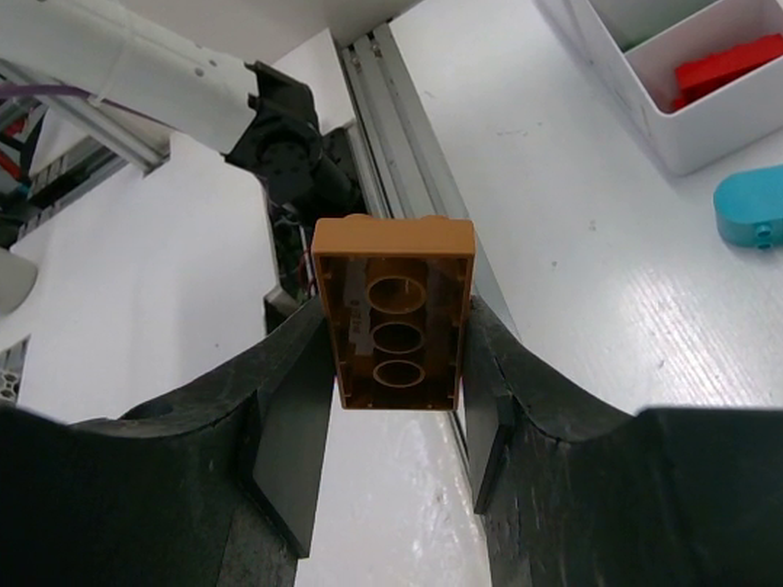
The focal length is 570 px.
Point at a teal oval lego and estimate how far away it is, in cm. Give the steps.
Location: (777, 205)
Edges: (770, 167), (781, 245)
Span in pixels = √((781 − 770)² + (245 − 167)²) = 79 px
True span ≈ 4.8 cm
Depth = focal length × true span ÷ span in pixels = 570 × 4.8 ÷ 79 = 34.6 cm
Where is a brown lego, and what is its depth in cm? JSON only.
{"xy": [394, 275], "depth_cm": 11.7}
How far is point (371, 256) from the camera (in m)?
0.110
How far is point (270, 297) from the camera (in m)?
0.547
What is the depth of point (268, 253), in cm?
57.9
